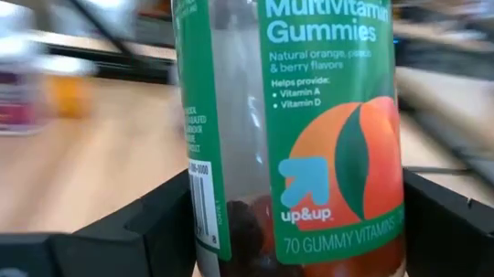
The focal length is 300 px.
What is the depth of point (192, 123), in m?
0.072
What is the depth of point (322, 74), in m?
0.063
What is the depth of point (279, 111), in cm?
6.3
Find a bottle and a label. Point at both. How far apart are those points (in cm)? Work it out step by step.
Bottle: at (283, 20), depth ≈ 6.2 cm
Label: at (326, 15), depth ≈ 6.3 cm
Offset in the image plane ≈ 0.9 cm
Depth offset = 6.3 - 6.2 = 0.1 cm
Distance = √(offset in the image plane² + depth offset²) = √(0.9² + 0.1²) = 0.9 cm
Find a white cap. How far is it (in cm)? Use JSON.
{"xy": [0, 18], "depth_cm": 27.5}
